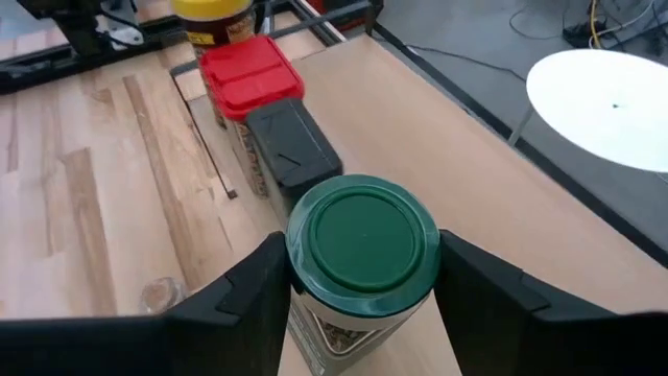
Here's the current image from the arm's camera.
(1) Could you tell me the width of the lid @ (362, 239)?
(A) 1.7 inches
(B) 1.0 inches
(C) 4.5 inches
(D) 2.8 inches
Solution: A
